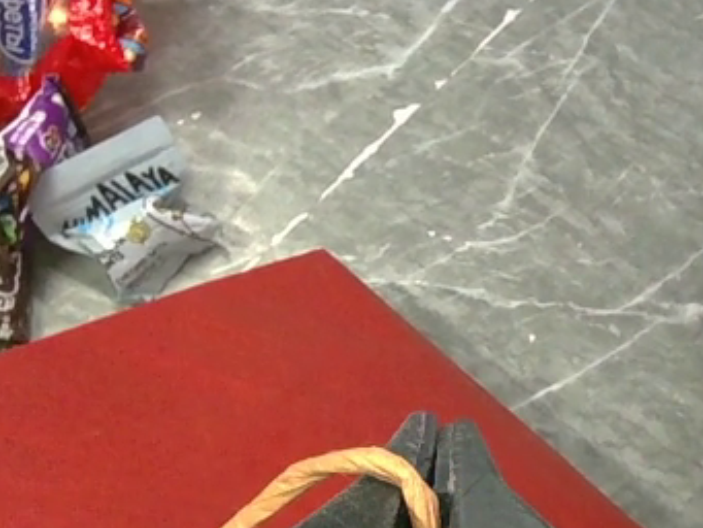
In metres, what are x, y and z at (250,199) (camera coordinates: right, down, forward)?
(-0.062, -0.040, 0.534)

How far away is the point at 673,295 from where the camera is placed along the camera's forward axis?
505 millimetres

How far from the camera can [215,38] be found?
1.927 feet

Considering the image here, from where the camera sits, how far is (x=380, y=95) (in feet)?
1.865

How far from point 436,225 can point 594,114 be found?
0.147 m

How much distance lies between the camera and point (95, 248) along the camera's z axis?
1.597ft

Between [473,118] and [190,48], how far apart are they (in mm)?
197

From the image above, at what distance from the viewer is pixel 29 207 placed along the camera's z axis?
1.586 feet

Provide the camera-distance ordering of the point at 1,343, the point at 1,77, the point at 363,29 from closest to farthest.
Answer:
1. the point at 1,343
2. the point at 1,77
3. the point at 363,29

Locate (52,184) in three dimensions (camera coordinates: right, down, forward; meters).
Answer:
(-0.165, -0.043, 0.487)

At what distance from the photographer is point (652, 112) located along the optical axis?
566 millimetres

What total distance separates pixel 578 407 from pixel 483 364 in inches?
2.50

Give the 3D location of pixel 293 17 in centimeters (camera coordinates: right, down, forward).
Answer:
(-3.8, -17.2, 59.6)

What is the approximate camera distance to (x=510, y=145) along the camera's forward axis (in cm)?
55.3

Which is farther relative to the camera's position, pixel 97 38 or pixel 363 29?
pixel 363 29

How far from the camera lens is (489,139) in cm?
55.5

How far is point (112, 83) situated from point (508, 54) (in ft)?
0.884

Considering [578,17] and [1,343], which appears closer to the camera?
[1,343]

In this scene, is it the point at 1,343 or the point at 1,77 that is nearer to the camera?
the point at 1,343

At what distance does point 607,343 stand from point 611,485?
0.090 metres

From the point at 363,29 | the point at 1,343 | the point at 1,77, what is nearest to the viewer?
the point at 1,343

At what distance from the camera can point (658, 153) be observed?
55.2 centimetres

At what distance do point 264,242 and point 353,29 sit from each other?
0.579 ft
